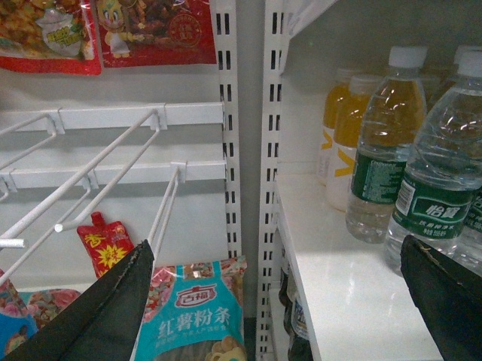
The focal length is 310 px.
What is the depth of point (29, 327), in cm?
38.8
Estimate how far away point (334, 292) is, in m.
0.321
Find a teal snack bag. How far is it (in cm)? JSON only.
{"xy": [193, 316], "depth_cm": 51.8}
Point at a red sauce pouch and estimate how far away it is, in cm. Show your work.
Location: (106, 241)
Edge pixels: (85, 250), (126, 231)
Size in pixels = √((126 − 85)² + (250 − 231)²) = 45 px
True size ≈ 8.7 cm
Distance = focal length × true size ÷ size in pixels = 310 × 8.7 ÷ 45 = 59.9 cm
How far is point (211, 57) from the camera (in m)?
0.387
